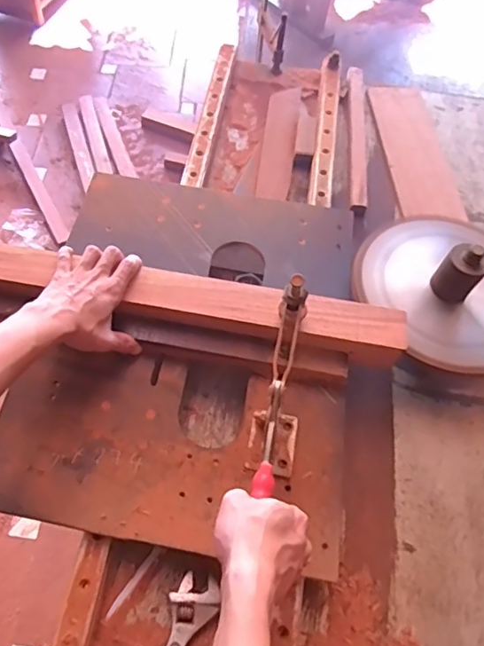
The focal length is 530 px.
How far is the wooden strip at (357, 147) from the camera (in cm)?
93.9
